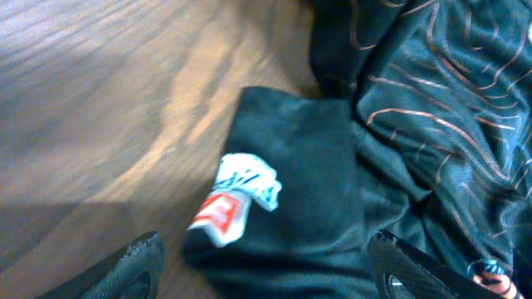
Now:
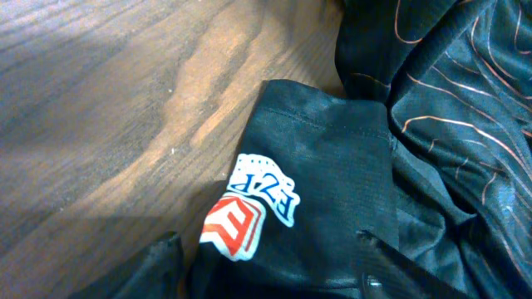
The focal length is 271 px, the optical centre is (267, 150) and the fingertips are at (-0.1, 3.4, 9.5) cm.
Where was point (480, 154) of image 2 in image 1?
[440, 140]
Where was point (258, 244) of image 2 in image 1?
[245, 226]
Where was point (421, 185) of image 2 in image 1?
[385, 169]
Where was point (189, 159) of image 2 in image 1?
[185, 155]
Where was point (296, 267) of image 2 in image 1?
[277, 241]
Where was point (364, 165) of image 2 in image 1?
[332, 155]
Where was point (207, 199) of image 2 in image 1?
[202, 188]
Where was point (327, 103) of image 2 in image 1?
[298, 104]
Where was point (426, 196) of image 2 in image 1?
[389, 178]
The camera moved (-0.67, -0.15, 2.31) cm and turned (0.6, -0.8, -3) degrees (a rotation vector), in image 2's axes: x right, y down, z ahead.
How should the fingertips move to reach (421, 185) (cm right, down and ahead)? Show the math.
Match in image 1: (385, 169)
Lens distortion: small
With the camera's turn undone = (385, 169) rotated by (-0.6, 0.8, 3) degrees = (388, 178)
Disparity in x = 388 − 421 = -33 px
Pixels from centre = 388 − 267 = 121 px
Depth = (focal length × move right − pixels from centre × move ahead) ÷ disparity = (271 × (-0.67) − 121 × 2.31) ÷ (-33) = (-181.57 − 279.51) ÷ (-33) = -461.08 ÷ (-33) = 14.0 cm
Right of the camera = (x − centre x) × depth ÷ focal length = (421 − 267) × 14.0 ÷ 271 = 8.0 cm
Down from the camera = (y − centre y) × depth ÷ focal length = (185 − 150) × 14.0 ÷ 271 = 1.8 cm
Offset = (right, down, depth) − fingertips = (8.0, 1.8, 14.0) − (-0.1, 3.4, 9.5) = (8.1, -1.6, 4.5) cm
Between the fingers? no
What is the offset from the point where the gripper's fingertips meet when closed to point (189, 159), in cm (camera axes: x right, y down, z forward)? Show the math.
Match in image 1: (185, 155)
Lens distortion: small
With the camera's turn undone = (185, 155) rotated by (-0.6, 0.8, 3) degrees = (189, 154)
Disparity in y = 154 − 159 = -5 px, too small to triangulate
Depth by eye ≈ 11.7 cm
Right of the camera = (x − centre x) × depth ÷ focal length = (189 − 267) × 11.7 ÷ 271 = -3.4 cm
Down from the camera = (y − centre y) × depth ÷ focal length = (159 − 150) × 11.7 ÷ 271 = 0.4 cm
Offset = (right, down, depth) − fingertips = (-3.4, 0.4, 11.7) − (-0.1, 3.4, 9.5) = (-3.3, -3.0, 2.2) cm
Between the fingers? no
